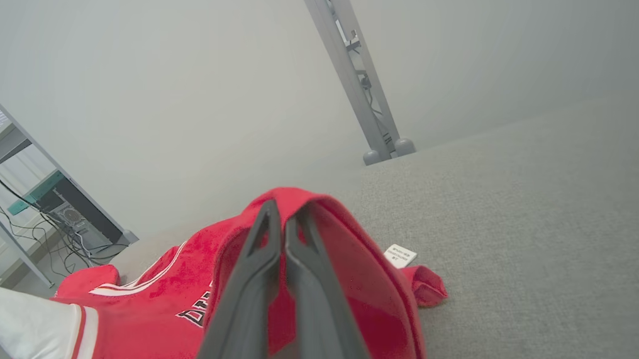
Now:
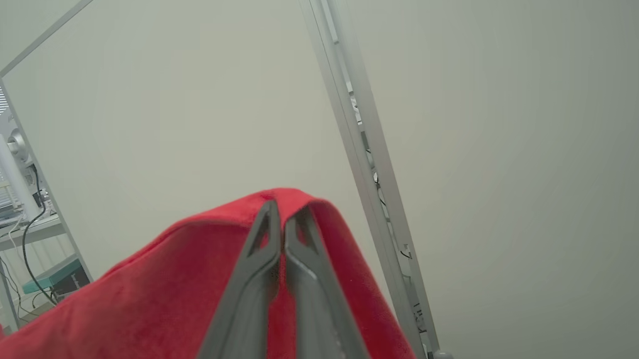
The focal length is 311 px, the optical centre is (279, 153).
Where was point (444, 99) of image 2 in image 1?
out of view
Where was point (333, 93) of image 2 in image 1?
out of view
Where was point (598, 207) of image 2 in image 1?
out of view
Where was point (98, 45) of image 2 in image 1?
out of view
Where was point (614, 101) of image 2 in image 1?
out of view
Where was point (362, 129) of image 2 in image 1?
out of view
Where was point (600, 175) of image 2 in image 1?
out of view
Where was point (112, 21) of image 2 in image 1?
out of view
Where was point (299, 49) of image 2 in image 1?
out of view
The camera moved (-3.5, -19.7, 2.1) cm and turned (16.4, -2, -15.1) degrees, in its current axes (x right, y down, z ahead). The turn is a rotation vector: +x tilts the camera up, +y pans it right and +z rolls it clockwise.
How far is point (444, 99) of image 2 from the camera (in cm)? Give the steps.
Match in image 1: out of view, so can't triangulate
Depth ≈ 53.1 cm
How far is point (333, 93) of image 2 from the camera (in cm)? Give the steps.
Match in image 1: out of view, so can't triangulate
Depth ≈ 60.0 cm
